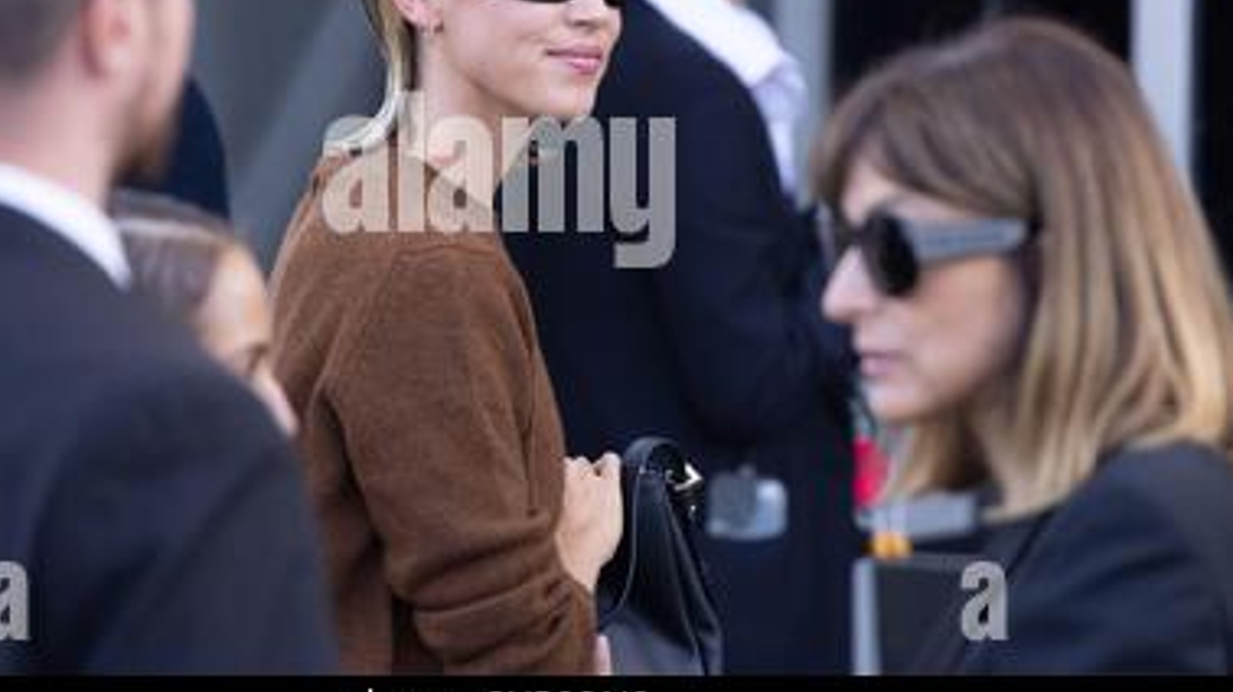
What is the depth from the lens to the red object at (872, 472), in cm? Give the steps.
Opposite edges: (868, 437), (867, 507)
Real size across the view ≈ 9.7 cm
Apparent size = √((868 − 867)² + (507 − 437)²) = 70 px
Focal length ≈ 6270 px
Depth = focal length × real size ÷ apparent size = 6270 × 9.7 ÷ 70 = 868.8 cm
